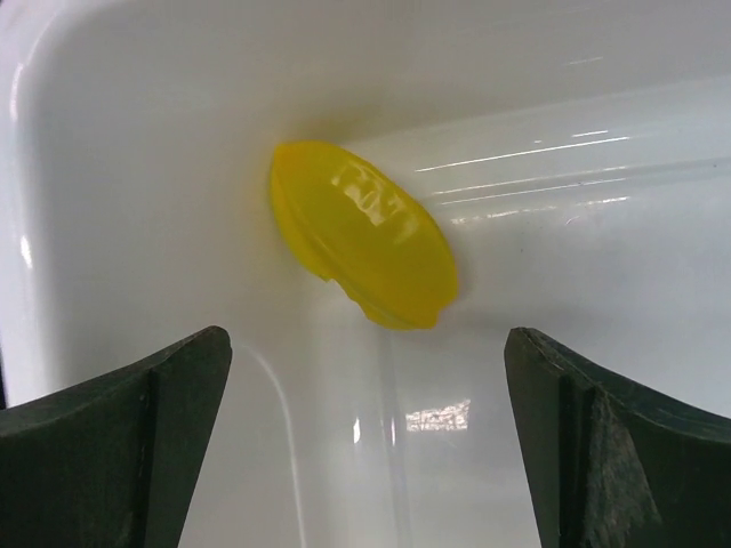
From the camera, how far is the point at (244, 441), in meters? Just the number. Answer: 0.200
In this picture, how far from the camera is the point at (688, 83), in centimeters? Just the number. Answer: 19.2
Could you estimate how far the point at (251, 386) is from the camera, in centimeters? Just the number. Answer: 20.6
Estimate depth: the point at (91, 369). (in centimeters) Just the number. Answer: 13.6
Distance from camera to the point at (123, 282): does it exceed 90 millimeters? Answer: Yes.
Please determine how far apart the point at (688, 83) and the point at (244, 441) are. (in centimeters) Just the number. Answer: 23.0
